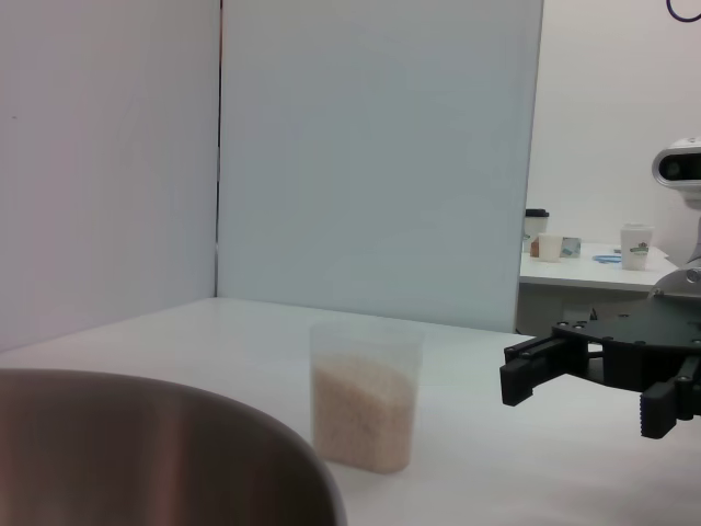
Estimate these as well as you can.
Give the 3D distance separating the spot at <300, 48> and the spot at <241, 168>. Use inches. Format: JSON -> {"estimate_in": 6.5}
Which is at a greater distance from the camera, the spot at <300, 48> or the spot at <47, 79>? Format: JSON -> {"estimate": "spot at <300, 48>"}
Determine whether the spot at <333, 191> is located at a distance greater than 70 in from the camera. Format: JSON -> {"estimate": false}
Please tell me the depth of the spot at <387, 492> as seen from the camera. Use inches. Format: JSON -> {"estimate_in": 14.2}
